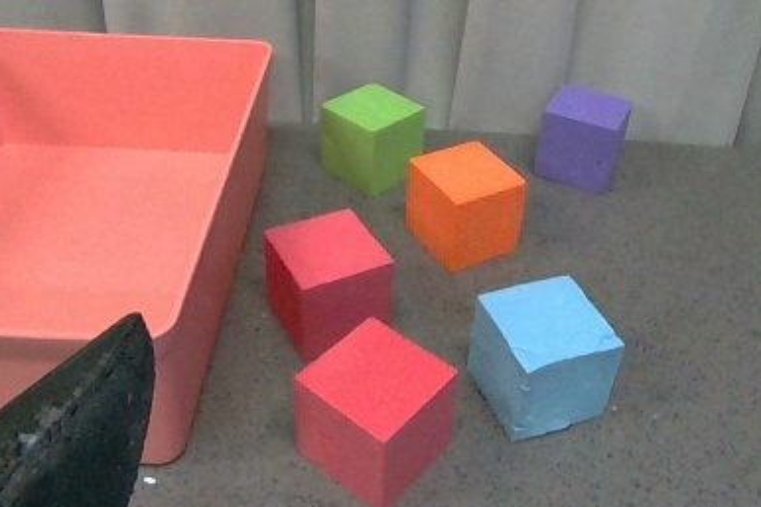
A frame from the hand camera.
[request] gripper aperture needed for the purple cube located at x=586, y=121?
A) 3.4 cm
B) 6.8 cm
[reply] B)
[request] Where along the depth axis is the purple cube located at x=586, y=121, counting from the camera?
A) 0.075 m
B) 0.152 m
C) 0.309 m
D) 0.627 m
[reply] D)
